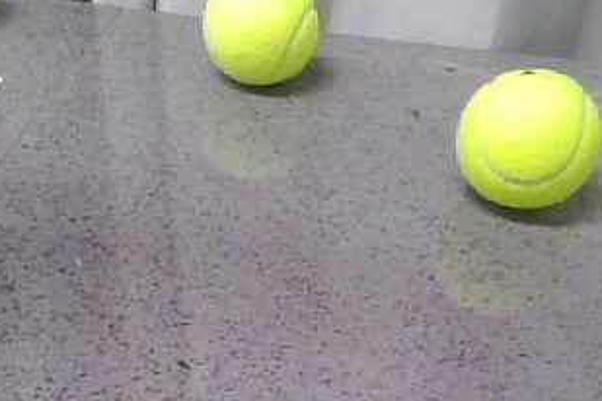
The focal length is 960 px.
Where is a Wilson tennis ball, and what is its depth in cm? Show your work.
Pixel: (532, 133)
Edges: (530, 71), (530, 207)
Apparent size = 207 - 71 = 136 px
Actual size: about 6.4 cm
Distance = focal length * actual size / apparent size = 960 * 6.4 / 136 = 45.2 cm
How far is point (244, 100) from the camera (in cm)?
56.4
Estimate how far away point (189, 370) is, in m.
0.36
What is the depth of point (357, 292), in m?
0.41
